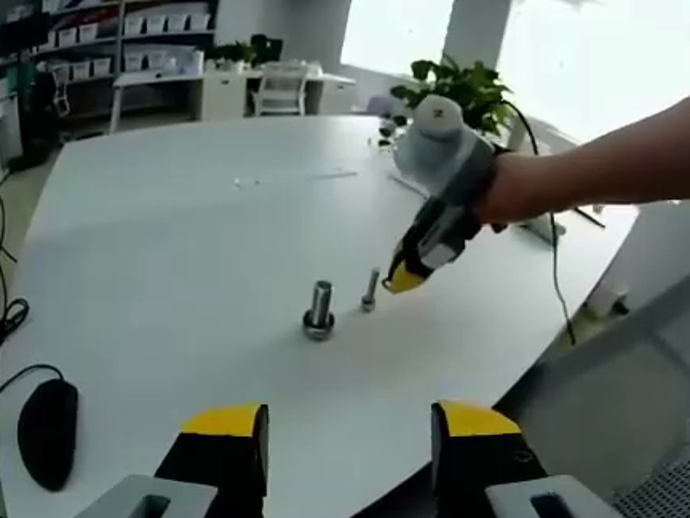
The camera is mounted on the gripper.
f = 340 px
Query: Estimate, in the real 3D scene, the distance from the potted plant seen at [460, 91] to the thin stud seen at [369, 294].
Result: About 906 millimeters apart.
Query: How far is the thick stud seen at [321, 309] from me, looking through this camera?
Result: The thick stud seen at [321, 309] sits about 361 millimeters away.
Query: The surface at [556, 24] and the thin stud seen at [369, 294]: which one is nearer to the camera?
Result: The thin stud seen at [369, 294] is closer to the camera.
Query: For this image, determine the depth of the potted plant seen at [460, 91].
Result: 997 millimeters from the camera.
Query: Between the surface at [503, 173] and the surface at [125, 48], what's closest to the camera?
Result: Closer: the surface at [503, 173]
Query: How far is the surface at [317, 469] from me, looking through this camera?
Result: The surface at [317, 469] sits about 251 millimeters away.
